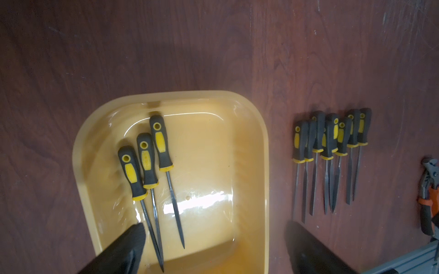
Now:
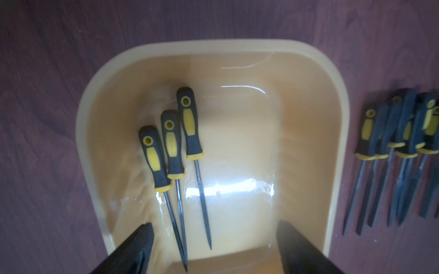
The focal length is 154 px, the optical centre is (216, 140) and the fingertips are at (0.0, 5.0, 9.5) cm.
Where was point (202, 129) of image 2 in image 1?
[171, 146]
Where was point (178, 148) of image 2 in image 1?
[151, 163]
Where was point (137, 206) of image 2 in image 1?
[117, 215]
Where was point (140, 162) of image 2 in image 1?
[120, 176]
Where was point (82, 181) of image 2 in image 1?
[64, 197]
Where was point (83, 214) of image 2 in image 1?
[64, 229]
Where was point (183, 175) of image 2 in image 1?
[156, 185]
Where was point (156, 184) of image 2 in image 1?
[133, 194]
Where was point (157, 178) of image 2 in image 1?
[134, 189]
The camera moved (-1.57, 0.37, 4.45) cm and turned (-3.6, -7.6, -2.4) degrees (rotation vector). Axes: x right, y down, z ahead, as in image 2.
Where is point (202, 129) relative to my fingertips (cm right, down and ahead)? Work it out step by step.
Match in image 1: (171, 146)
Lens distortion: small, but non-square pixels can throw off triangulation
Depth ≈ 15.5 cm
Right of the camera = (x - centre x) × depth / focal length = (202 - 216) × 15.5 / 154 = -1.4 cm
Down from the camera = (y - centre y) × depth / focal length = (129 - 140) × 15.5 / 154 = -1.1 cm
From the fingertips = (right, down, depth) - fingertips = (-1.4, -1.1, 15.5) - (0.0, 5.0, 9.5) = (-1.4, -6.1, 6.0) cm
Between the fingers? no
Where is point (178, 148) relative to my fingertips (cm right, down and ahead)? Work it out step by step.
Match in image 1: (151, 163)
Lens distortion: small
Corrected for the turn = (151, 163) rotated by (3.6, 7.6, 2.4) degrees = (174, 150)
Disparity in x = 174 - 178 = -4 px, too small to triangulate
Depth ≈ 14.3 cm
Right of the camera = (x - centre x) × depth / focal length = (178 - 216) × 14.3 / 154 = -3.5 cm
Down from the camera = (y - centre y) × depth / focal length = (148 - 140) × 14.3 / 154 = 0.7 cm
From the fingertips = (right, down, depth) - fingertips = (-3.5, 0.7, 14.3) - (0.0, 5.0, 9.5) = (-3.5, -4.3, 4.8) cm
Between the fingers? no
